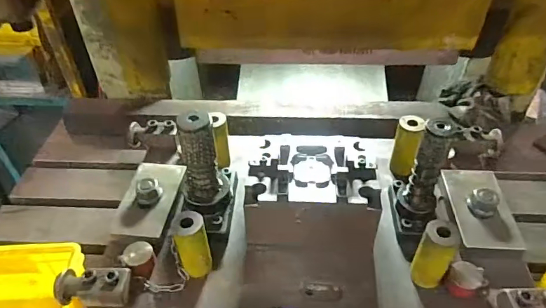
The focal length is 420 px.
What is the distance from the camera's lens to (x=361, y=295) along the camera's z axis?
21.58 inches

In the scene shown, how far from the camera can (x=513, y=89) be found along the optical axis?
34.1 centimetres

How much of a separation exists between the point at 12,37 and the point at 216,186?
1097 mm

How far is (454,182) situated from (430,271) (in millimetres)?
183

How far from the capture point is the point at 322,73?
1.32 metres

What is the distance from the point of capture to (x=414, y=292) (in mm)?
544

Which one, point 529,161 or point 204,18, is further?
point 529,161

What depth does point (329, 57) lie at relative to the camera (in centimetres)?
37.7

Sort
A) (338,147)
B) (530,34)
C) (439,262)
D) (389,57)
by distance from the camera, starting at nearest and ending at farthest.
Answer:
(530,34)
(389,57)
(439,262)
(338,147)

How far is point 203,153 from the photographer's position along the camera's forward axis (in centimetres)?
55.2

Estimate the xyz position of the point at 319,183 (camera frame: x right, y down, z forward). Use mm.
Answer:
(63, 40, 566)

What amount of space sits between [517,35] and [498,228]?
1.189 ft

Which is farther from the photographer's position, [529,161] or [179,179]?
[529,161]

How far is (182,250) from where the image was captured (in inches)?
21.05

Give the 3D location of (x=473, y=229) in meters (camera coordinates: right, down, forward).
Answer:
(0.285, 0.107, 0.595)

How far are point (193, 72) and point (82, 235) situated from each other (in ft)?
2.05

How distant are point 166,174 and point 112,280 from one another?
0.21m

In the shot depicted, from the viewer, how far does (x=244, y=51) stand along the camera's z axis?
0.37 meters

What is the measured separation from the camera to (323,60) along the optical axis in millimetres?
378

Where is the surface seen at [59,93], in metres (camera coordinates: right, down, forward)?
(-0.742, -0.208, 1.446)

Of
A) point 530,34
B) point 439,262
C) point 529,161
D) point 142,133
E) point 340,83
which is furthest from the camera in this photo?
point 340,83

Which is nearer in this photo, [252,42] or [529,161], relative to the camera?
[252,42]

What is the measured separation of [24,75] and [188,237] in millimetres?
1170
